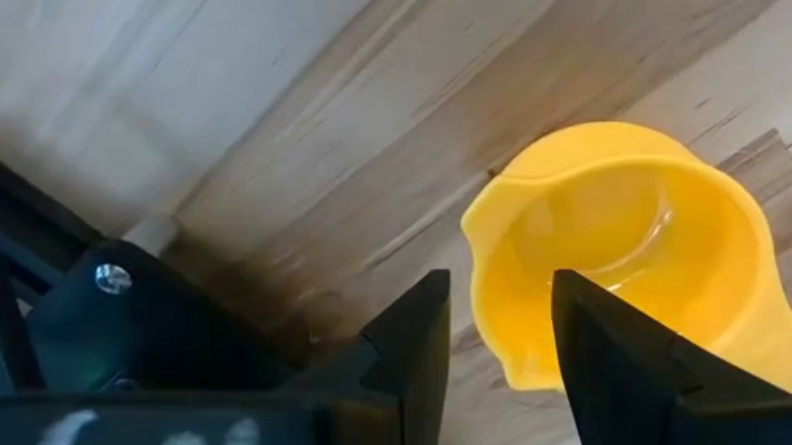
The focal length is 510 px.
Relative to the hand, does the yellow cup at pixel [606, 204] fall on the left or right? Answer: Right.
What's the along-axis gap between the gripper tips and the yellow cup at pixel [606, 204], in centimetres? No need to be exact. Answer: 4 cm.
